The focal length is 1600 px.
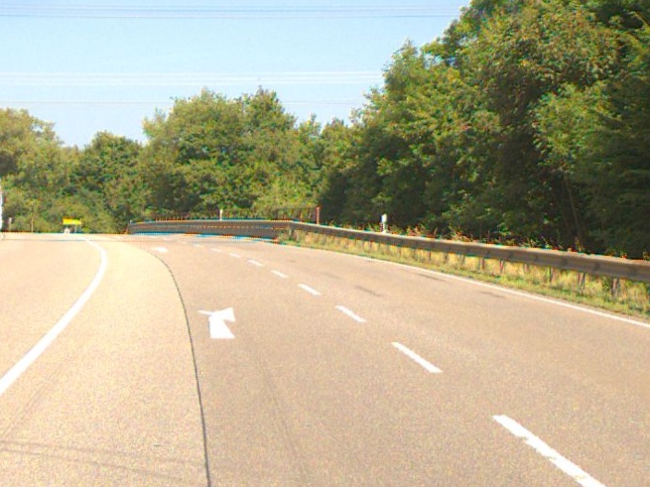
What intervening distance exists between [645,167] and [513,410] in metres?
22.1

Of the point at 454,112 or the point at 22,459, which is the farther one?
the point at 454,112

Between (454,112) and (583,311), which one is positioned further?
(454,112)

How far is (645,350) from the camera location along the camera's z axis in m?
16.6

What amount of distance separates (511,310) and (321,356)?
24.7 feet

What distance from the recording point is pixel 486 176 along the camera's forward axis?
169ft

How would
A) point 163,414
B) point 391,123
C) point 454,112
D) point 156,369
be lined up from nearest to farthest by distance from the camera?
1. point 163,414
2. point 156,369
3. point 454,112
4. point 391,123

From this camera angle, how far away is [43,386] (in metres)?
12.6

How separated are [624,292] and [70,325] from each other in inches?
434

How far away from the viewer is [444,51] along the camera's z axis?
70260mm

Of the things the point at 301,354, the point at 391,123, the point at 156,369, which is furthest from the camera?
the point at 391,123

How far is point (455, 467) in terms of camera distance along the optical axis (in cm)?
919

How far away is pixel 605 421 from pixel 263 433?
251cm

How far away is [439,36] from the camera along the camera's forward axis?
240ft

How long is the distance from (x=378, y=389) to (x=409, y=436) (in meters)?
2.50

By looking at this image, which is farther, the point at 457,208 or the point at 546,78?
the point at 457,208

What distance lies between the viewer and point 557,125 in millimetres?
40950

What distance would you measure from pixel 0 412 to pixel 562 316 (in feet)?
38.1

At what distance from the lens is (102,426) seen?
1047 cm

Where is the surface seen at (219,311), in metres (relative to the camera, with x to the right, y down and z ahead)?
(-1.41, 0.87, 21.41)

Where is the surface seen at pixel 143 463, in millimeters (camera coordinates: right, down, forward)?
(-1034, 1190, 9123)

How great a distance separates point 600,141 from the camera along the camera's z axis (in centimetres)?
3605

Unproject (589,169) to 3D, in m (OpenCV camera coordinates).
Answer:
(6.60, -1.77, 40.20)
